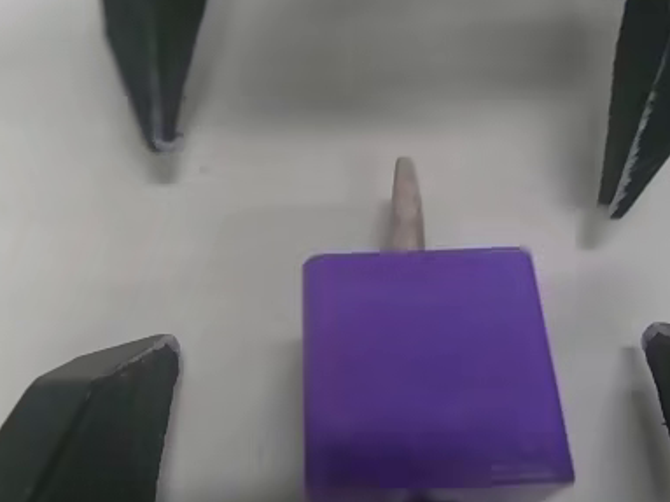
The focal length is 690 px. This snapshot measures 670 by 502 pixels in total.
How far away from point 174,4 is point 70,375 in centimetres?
6.0

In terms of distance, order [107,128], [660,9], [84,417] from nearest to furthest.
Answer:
[84,417] < [660,9] < [107,128]

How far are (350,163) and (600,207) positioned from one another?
4.5 cm

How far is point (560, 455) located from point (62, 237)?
0.09 metres

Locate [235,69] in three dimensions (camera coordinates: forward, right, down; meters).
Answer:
(0.138, -0.020, -0.036)

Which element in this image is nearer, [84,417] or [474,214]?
[84,417]

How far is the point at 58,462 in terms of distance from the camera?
63mm

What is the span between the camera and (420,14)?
145 millimetres

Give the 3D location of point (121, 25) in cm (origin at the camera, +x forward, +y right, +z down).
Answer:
(10.4, -3.2, -3.3)

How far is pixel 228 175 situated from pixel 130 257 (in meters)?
0.02

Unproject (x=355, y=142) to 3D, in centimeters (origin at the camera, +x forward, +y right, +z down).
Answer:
(12.9, 0.4, -2.0)

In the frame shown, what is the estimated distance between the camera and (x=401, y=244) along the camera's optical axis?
0.11m

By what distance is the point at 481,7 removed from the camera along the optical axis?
146 mm

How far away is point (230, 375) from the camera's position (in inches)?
4.20

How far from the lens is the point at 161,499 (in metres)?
0.10

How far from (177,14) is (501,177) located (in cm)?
6.1

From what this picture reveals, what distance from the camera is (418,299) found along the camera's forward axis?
0.274ft

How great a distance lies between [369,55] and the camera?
0.458 feet

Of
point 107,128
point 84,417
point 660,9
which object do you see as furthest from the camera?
point 107,128

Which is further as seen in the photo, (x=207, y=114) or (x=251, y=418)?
(x=207, y=114)

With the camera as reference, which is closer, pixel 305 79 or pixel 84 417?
pixel 84 417

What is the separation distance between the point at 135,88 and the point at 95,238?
0.03 metres

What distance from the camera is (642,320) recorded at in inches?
4.33
